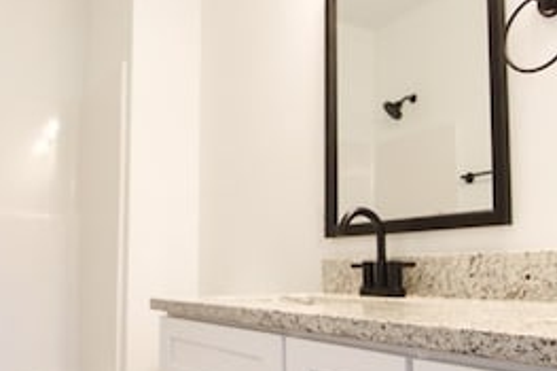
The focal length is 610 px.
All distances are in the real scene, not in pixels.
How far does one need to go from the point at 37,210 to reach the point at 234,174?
123 centimetres

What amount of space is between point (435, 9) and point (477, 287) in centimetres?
69

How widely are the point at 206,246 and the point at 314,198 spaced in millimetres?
765

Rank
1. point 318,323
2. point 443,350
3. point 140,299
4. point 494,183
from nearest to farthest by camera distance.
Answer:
point 443,350, point 318,323, point 494,183, point 140,299

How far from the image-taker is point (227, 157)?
2.39 metres

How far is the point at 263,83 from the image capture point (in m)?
2.21

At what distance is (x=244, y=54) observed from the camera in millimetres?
2333

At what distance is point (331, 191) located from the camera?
179cm

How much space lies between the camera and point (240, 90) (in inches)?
92.4

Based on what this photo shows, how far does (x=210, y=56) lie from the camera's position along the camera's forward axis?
101 inches

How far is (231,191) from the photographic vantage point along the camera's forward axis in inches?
92.4

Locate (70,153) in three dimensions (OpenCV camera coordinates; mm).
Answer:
(-1054, -157, 3133)

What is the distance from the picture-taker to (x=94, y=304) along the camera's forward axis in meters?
2.74

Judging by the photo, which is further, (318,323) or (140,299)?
(140,299)

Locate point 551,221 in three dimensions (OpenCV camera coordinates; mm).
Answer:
(538, 72, 1196)

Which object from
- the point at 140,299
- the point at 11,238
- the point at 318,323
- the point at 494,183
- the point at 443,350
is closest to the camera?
the point at 443,350

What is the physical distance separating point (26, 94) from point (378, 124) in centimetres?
210

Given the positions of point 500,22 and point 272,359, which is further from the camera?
point 500,22

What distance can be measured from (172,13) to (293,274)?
1.34m

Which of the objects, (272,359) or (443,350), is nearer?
(443,350)

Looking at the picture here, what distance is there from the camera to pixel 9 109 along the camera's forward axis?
3.04 metres

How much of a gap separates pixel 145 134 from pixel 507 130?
5.30 ft

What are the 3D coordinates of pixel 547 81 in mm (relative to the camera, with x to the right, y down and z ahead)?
(539, -206, 1229)
